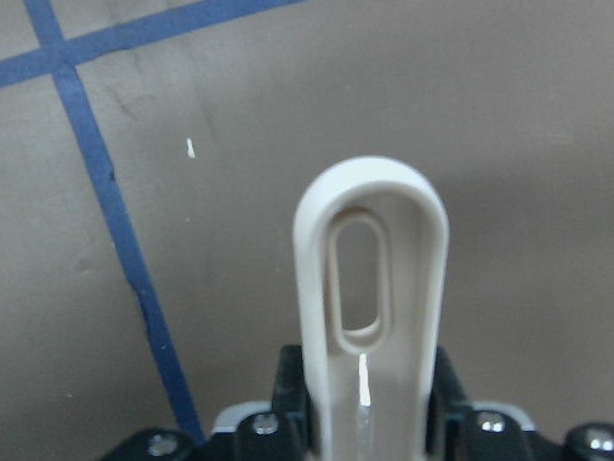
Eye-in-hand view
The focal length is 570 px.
Please tell me whether pixel <460, 198> or pixel <437, 398> is farther from the camera.
Answer: Pixel <460, 198>
Camera-to-pixel <601, 197> range?
Answer: 9.2 in
what is distance between pixel <109, 22> and pixel <460, 198>
Answer: 6.2 in
Distance of pixel <509, 371> from the lens?
Answer: 9.7 in
Estimate how far pixel <437, 398> lies from pixel <43, 299> in the physical scene.
Answer: 7.2 in
Can you tell how far pixel <109, 22> is from the camera?
Answer: 8.8 in
Roughly how far is pixel <495, 137> from pixel <601, 197> in the actual scene?
Answer: 2.0 in
